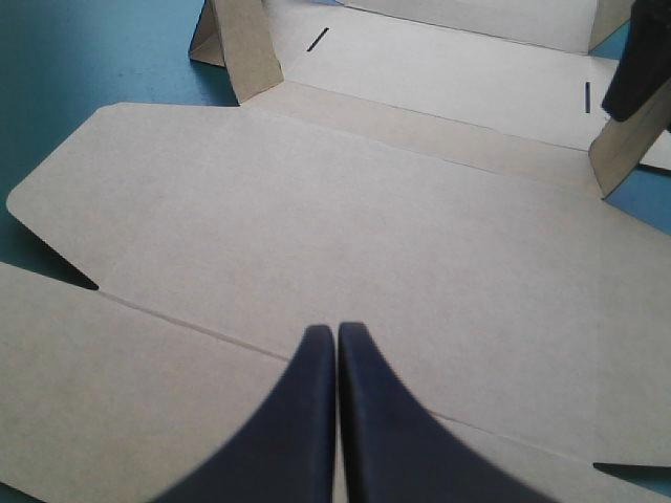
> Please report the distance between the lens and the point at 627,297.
36 cm.
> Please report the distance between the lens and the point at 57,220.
36 cm.
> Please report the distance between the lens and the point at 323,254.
36 cm.
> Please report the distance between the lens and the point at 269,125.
46 cm.
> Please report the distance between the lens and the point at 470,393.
30 cm.
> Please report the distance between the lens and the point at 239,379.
29 cm.
